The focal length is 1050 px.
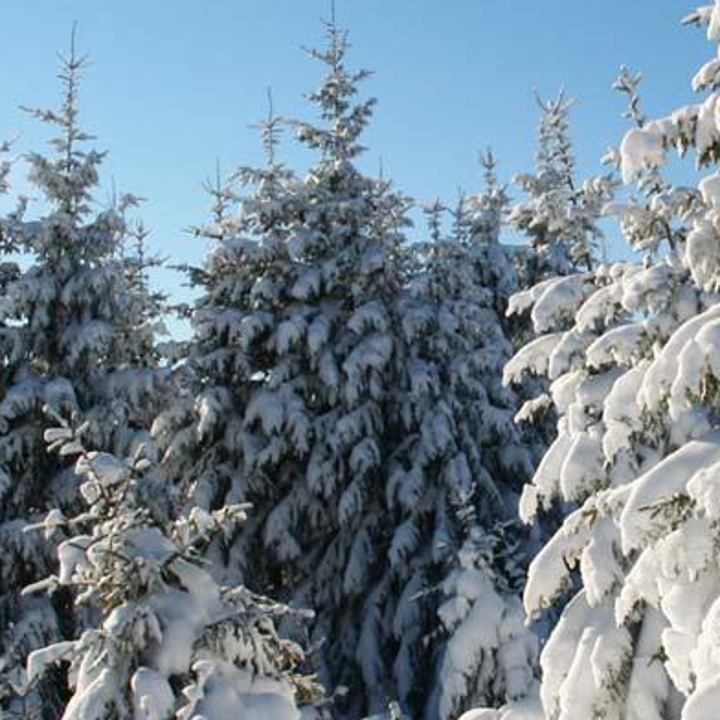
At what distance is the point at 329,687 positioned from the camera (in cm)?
2162

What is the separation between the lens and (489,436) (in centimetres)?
2261

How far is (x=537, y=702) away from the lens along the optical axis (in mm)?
15365

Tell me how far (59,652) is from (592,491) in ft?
18.8

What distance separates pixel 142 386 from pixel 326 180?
21.3ft

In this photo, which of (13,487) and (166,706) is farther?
(13,487)

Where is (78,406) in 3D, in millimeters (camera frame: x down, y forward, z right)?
(834, 18662, -5036)

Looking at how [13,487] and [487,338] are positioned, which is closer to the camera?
[13,487]

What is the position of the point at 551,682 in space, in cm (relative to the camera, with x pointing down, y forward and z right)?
(320, 1075, 191)

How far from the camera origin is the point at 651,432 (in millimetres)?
10119

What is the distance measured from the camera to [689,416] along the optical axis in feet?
35.4

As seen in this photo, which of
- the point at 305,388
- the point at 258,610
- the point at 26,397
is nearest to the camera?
the point at 258,610

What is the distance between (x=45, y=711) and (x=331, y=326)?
29.8ft

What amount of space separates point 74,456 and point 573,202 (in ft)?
36.5

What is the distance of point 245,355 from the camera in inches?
852

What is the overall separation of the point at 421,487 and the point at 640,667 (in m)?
10.4

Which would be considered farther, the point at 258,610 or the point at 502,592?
the point at 502,592

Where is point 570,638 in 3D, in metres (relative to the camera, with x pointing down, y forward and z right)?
(2.78, 10.79, 2.10)

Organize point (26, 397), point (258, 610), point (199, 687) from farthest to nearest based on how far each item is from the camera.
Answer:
1. point (26, 397)
2. point (258, 610)
3. point (199, 687)

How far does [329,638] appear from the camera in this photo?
21.9 meters

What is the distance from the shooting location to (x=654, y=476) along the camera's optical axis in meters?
8.98

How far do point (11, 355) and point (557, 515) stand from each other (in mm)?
11750

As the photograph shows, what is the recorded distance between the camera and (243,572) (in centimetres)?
2083
